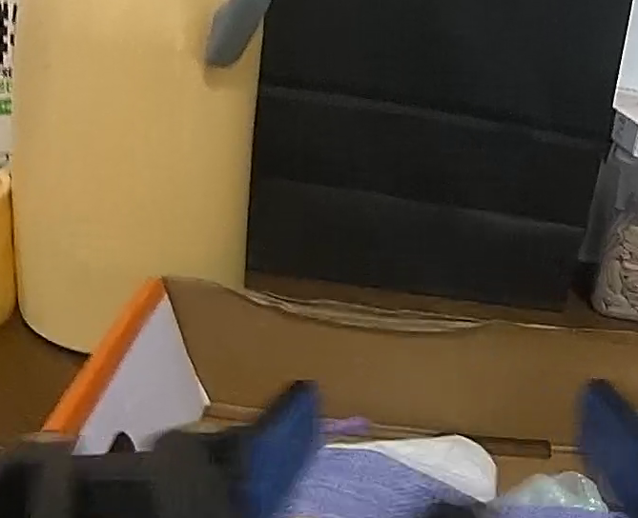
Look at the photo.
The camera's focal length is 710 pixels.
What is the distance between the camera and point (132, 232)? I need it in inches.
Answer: about 13.9 inches
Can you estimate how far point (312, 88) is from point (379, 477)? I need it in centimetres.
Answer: about 31.3 centimetres
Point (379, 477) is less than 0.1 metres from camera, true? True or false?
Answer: false
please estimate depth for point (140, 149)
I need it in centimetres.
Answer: about 33.9 centimetres
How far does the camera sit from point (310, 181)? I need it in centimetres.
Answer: about 48.6 centimetres
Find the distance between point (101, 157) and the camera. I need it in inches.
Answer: about 13.3 inches
